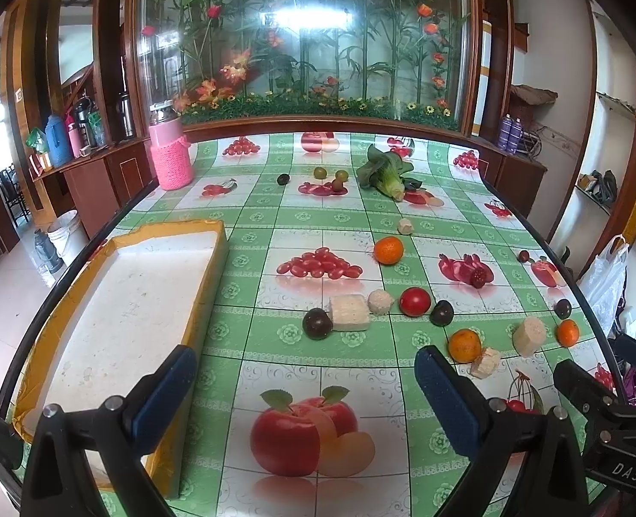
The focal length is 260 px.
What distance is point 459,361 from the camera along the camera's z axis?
20.1cm

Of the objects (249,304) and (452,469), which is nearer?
(452,469)

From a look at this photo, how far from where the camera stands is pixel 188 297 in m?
0.26

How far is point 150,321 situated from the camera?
0.23 meters

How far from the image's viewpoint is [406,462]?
143mm

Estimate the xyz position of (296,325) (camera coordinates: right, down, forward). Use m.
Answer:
(-0.020, 0.063, 0.241)

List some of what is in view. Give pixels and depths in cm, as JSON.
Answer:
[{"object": "table", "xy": [266, 216], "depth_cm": 38.8}]

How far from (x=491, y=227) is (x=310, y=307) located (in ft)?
1.22

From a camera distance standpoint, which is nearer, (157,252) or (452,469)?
(452,469)

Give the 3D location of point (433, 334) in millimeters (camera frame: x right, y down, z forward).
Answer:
(116, 74, 237)

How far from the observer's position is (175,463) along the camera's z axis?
0.394 feet

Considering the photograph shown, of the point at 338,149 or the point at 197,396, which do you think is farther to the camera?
the point at 338,149

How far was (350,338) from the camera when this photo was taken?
23.2 cm

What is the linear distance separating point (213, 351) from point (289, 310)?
0.276ft

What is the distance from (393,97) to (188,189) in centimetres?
120.5

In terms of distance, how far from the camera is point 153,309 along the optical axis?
24.1 centimetres

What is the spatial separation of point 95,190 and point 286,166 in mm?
1354

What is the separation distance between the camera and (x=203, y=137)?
1160 millimetres
